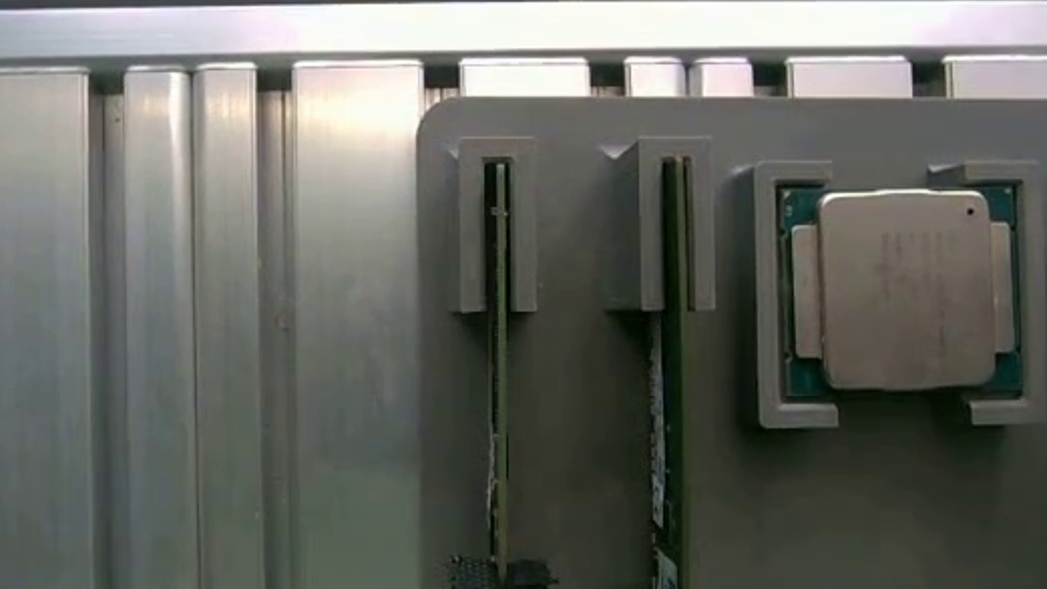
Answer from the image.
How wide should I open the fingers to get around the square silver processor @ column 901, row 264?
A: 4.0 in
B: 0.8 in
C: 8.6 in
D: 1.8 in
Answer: D
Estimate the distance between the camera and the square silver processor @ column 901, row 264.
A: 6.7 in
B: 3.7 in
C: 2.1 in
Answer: A
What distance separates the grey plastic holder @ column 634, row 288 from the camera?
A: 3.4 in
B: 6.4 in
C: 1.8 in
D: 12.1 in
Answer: B
